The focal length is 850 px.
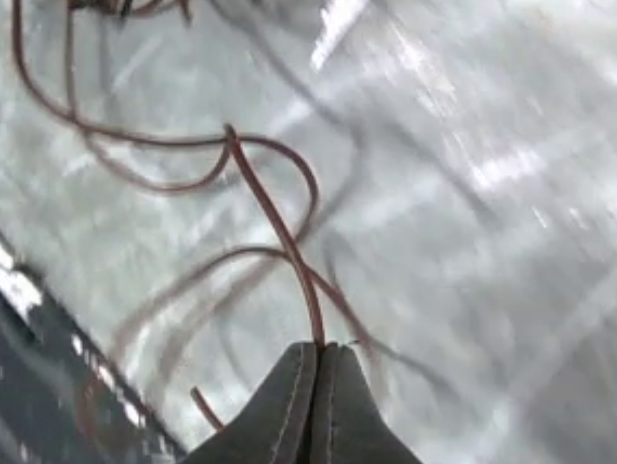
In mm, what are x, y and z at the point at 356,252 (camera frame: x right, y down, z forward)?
(11, 5, 191)

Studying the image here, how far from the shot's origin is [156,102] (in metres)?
0.21

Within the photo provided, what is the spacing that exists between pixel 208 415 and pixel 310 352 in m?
0.09

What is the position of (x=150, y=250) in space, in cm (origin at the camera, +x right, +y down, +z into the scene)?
(-4.0, 0.5, 22.0)

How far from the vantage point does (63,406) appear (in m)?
0.24

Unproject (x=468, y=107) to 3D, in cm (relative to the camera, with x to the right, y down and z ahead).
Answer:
(3.3, -2.5, 17.4)

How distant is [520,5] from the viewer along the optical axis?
0.543 feet

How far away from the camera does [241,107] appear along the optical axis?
200 mm

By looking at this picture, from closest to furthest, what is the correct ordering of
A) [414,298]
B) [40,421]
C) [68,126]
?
[414,298]
[68,126]
[40,421]

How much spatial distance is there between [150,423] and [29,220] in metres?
0.07

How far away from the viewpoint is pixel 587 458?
172mm

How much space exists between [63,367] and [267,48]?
109 millimetres

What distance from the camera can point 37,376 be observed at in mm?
246

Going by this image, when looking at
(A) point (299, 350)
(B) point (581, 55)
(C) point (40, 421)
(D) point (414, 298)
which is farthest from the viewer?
(C) point (40, 421)

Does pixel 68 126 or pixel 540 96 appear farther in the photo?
pixel 68 126

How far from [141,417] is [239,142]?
3.20 inches

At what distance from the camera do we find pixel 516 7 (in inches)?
6.53

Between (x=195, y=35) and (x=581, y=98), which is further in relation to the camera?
(x=195, y=35)

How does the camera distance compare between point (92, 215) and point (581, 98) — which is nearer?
point (581, 98)

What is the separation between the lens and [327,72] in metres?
0.19

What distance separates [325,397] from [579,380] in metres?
0.08

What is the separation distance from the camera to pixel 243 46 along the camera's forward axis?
0.648 feet

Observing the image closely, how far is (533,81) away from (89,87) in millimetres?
114
